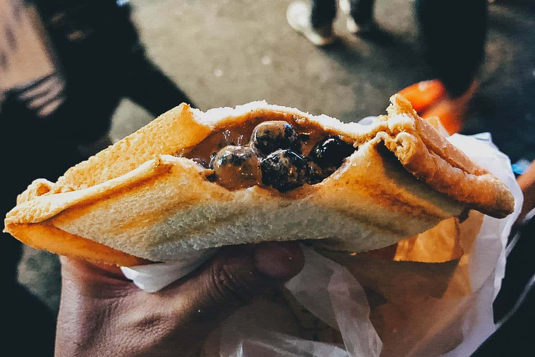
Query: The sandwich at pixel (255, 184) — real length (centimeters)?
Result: 12.5cm.
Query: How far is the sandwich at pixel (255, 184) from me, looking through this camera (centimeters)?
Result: 14.8cm.
